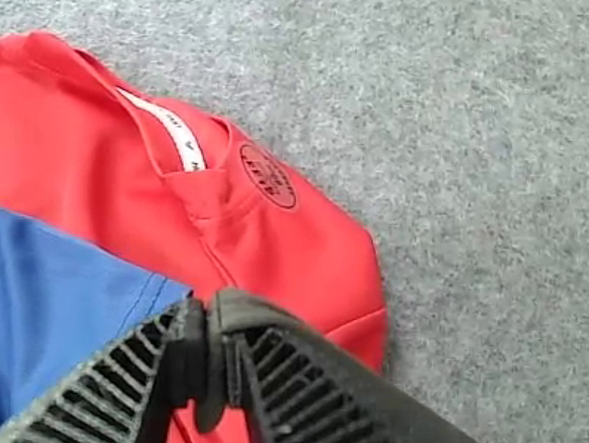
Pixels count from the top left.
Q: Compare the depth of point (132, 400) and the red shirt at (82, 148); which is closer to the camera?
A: point (132, 400)
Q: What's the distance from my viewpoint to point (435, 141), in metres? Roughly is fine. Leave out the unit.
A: 0.30
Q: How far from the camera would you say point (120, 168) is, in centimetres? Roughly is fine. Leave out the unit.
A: 28
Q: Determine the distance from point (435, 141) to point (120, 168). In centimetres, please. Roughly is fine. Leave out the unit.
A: 14
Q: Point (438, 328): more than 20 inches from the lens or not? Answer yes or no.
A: No
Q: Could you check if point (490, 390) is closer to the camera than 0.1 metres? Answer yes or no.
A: No
